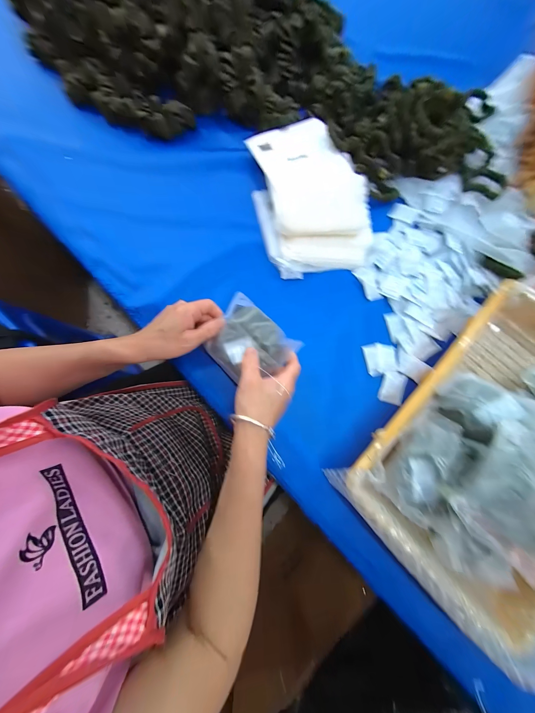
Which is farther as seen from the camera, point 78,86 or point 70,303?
point 70,303

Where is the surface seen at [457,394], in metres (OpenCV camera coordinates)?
(0.259, 0.051, 0.315)

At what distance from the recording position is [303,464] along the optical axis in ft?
1.057

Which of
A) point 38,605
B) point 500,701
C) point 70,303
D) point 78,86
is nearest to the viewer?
point 38,605

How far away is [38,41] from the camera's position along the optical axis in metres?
0.433

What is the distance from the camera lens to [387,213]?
0.439 meters

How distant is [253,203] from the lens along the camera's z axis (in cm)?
42.0

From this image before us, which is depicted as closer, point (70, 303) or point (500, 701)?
point (500, 701)

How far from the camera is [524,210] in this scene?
17.27 inches

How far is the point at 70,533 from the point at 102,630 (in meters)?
0.079

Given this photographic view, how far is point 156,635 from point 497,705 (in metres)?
0.420

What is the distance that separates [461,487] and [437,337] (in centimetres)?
22.3

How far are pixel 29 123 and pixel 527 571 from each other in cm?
96.2

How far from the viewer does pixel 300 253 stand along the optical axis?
37.8cm

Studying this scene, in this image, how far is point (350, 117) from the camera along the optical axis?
0.440 meters

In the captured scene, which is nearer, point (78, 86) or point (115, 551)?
point (115, 551)

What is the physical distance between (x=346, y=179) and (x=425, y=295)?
0.795 ft

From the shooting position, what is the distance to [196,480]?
37.0cm

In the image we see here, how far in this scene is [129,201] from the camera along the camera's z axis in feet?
1.319

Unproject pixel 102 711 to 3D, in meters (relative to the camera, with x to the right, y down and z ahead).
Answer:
(-0.117, 0.250, 0.163)

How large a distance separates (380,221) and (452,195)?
134 millimetres

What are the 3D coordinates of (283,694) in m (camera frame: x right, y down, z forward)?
(0.030, 0.622, 0.425)

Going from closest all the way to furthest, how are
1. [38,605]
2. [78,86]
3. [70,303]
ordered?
[38,605] → [78,86] → [70,303]
